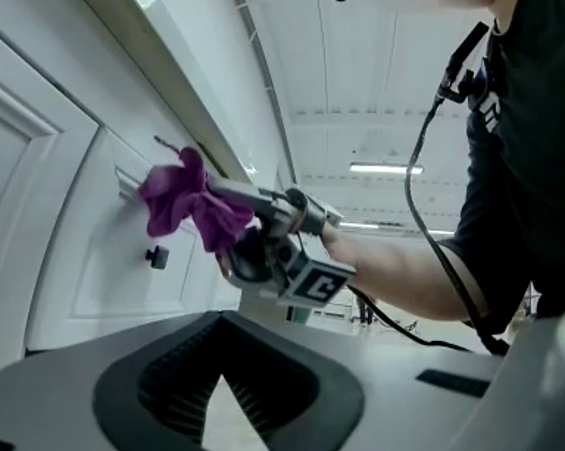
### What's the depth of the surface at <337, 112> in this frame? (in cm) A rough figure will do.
Roughly 309 cm.

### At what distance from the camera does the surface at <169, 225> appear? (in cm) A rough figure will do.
Roughly 22 cm.

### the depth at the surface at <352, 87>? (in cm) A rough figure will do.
Roughly 263 cm.

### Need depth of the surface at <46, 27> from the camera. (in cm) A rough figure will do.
Roughly 7 cm.

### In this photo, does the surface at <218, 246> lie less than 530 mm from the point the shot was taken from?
Yes.

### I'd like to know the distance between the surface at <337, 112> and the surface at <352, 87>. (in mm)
Roughly 489 mm.

